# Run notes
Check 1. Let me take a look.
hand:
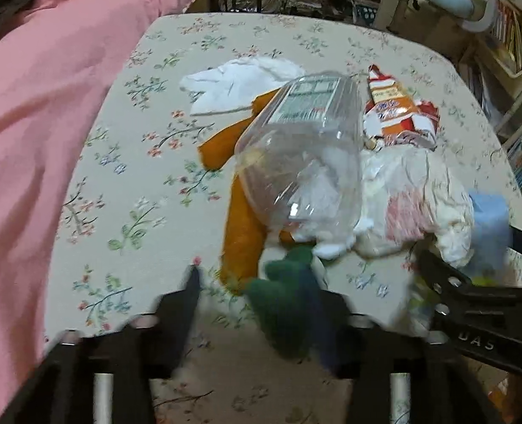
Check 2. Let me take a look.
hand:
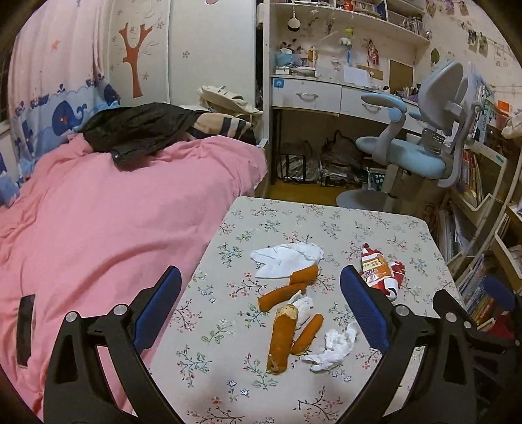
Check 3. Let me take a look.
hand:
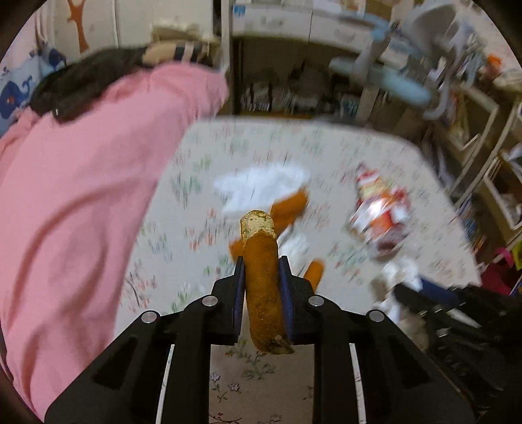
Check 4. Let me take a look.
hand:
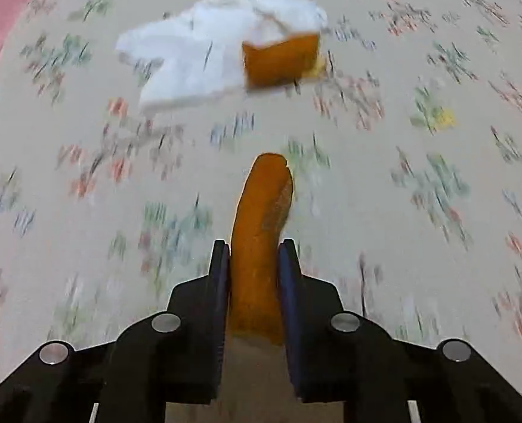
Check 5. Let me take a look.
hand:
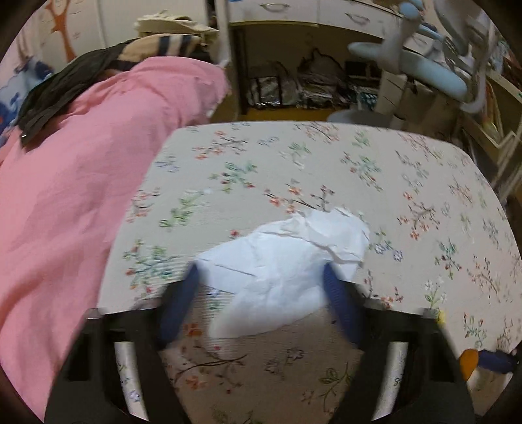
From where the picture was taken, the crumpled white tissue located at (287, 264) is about 12.1 cm away.
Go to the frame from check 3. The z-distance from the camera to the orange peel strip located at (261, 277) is 10.3 cm.
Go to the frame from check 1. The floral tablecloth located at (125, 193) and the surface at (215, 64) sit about 17.0 cm from each other.
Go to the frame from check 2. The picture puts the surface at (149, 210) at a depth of 34.0 cm.
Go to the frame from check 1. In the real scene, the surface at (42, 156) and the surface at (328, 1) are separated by 152.5 cm, point to point.
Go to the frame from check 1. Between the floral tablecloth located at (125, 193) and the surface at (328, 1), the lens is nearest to the floral tablecloth located at (125, 193).
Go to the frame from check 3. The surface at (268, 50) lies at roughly 116.1 cm from the camera.
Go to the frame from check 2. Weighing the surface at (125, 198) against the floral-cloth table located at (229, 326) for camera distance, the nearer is the floral-cloth table located at (229, 326).
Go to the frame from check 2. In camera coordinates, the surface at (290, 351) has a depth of 19.6 cm.
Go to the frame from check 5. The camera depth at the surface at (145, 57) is 33.7 cm.
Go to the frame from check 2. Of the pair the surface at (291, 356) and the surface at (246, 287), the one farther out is the surface at (246, 287).
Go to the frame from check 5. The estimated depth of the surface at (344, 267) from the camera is 12.2 cm.
